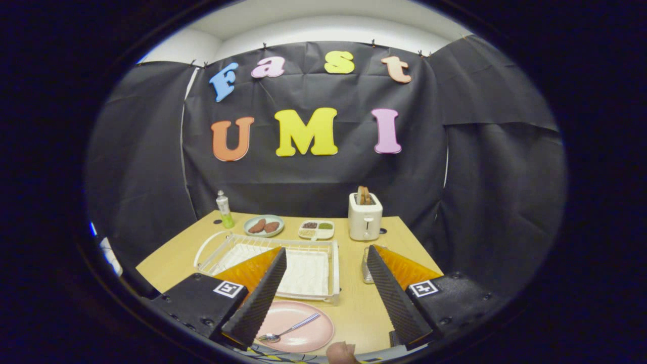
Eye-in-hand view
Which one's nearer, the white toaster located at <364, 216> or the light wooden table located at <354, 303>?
the light wooden table
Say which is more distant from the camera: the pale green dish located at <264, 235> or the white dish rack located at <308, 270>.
the pale green dish
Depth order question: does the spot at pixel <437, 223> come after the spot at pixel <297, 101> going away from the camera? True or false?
true
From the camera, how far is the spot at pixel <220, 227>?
67.0 centimeters
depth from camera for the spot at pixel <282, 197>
92.0 centimeters
